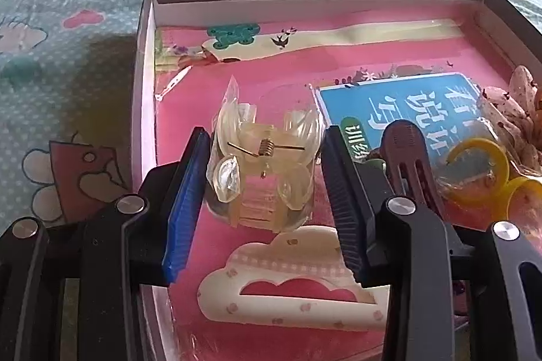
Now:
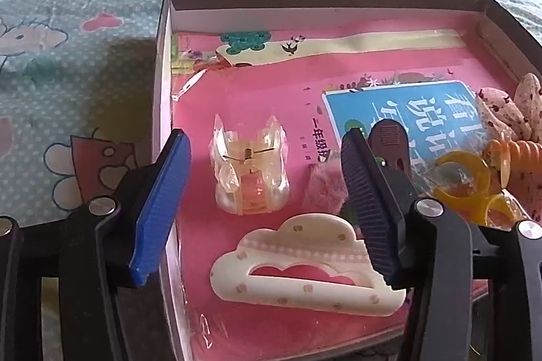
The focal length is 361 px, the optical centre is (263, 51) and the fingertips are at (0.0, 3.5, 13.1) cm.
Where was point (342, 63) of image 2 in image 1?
[336, 56]
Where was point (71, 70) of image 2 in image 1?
[50, 71]
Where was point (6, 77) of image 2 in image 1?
out of view
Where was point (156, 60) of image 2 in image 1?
[136, 58]
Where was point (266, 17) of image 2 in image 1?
[255, 9]
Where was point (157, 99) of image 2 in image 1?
[138, 99]
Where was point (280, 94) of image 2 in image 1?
[271, 91]
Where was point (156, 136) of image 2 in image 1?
[136, 139]
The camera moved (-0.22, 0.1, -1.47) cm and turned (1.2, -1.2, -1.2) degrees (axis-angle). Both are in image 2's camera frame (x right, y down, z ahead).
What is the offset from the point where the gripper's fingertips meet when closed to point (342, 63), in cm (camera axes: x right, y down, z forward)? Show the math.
Same point in image 1: (336, 56)
Lens distortion: small
Corrected for the turn = (336, 56) rotated by (-1.2, 1.2, 1.2) degrees = (344, 65)
Parallax in x = 344 − 342 = 2 px, too small to triangulate
Estimated depth ≈ 25.2 cm
Right of the camera = (x − centre x) × depth / focal length = (342 − 263) × 25.2 / 361 = 5.5 cm
Down from the camera = (y − centre y) × depth / focal length = (63 − 51) × 25.2 / 361 = 0.8 cm
Offset = (right, down, depth) − fingertips = (5.5, 0.8, 25.2) − (0.0, 3.5, 13.1) = (5.5, -2.7, 12.1) cm
Is that point where the fingertips would close? no
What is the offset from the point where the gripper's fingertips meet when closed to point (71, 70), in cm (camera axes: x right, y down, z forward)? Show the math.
Same point in image 1: (50, 71)
Lens distortion: too large to triangulate
Estimated depth ≈ 21.1 cm
Right of the camera ≈ -12.5 cm
Down from the camera ≈ 1.3 cm
Offset = (right, down, depth) − fingertips = (-12.5, 1.3, 21.1) − (0.0, 3.5, 13.1) = (-12.5, -2.2, 8.0) cm
Is that point where the fingertips would close? no
